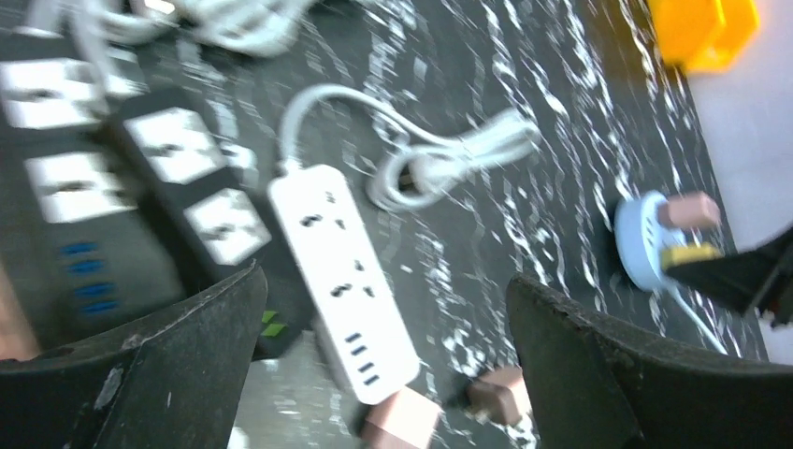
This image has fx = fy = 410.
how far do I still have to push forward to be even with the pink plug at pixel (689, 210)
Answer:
20.6 cm.
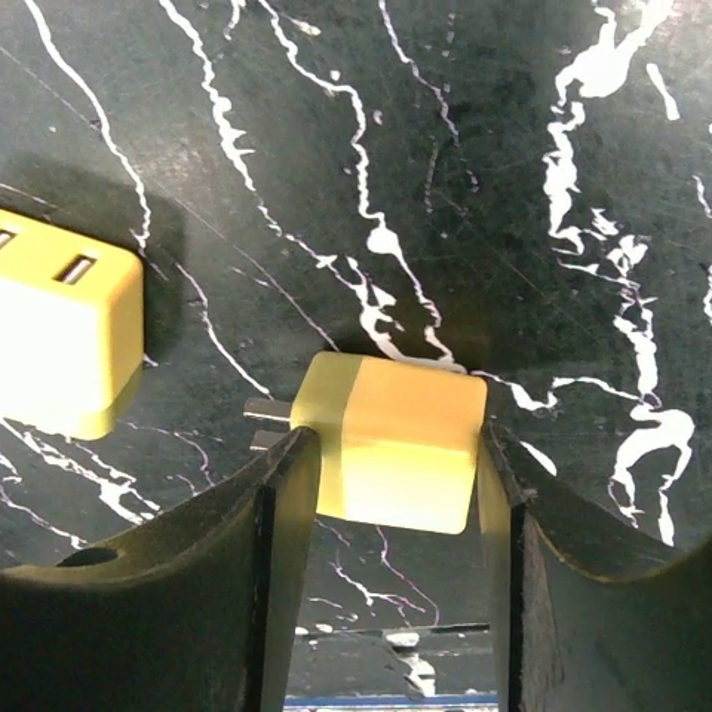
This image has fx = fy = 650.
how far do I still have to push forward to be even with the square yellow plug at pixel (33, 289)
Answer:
1.6 cm.
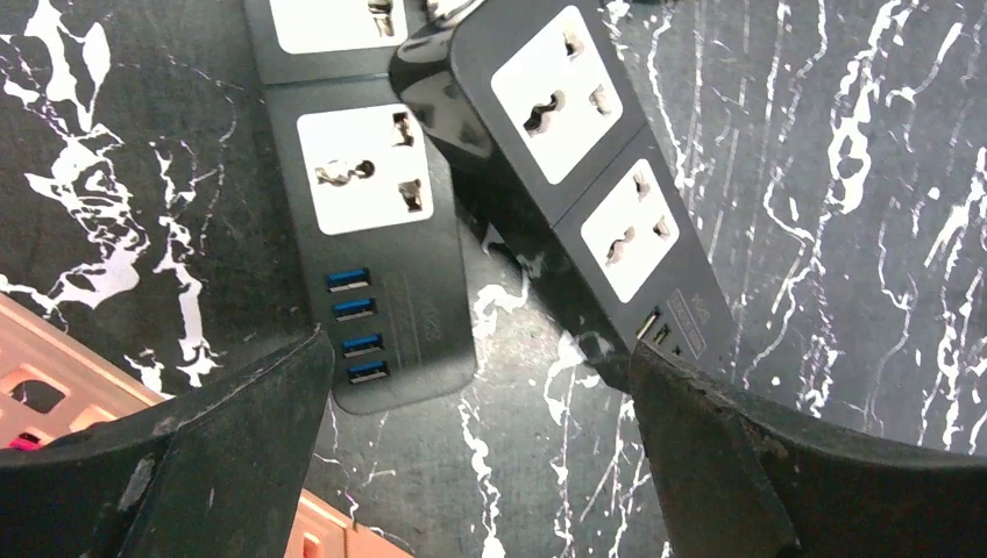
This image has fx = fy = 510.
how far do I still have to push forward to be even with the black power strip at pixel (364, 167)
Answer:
3.8 cm.
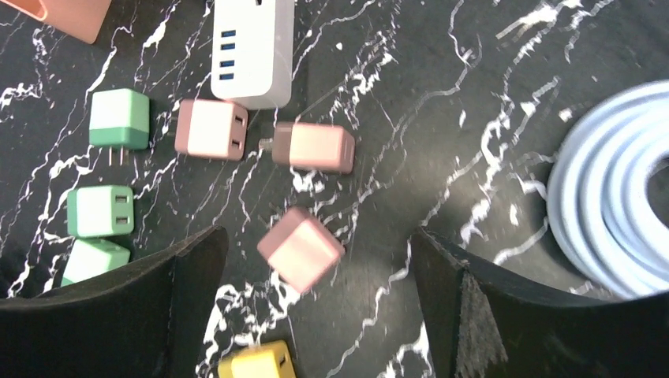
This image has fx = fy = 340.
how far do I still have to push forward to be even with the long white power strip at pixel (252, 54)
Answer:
14.2 cm.
